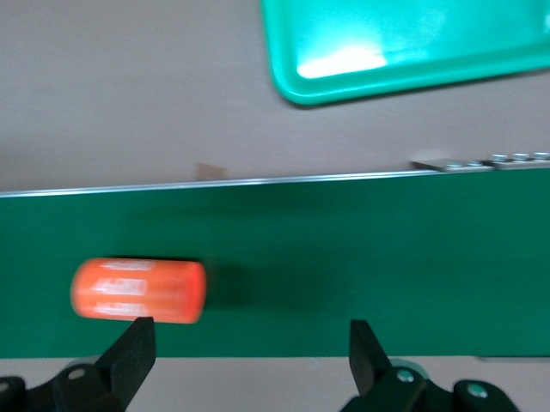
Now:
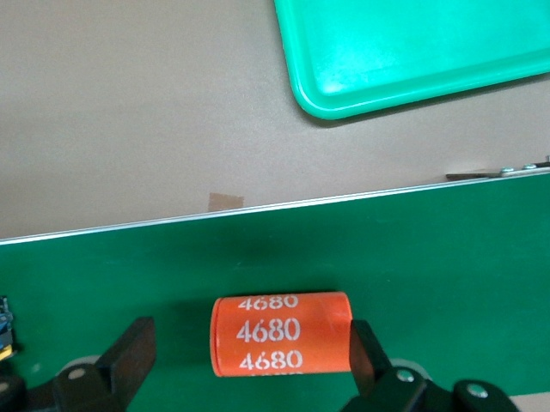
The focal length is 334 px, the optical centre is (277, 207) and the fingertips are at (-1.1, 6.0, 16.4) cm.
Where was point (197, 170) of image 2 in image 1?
[185, 141]
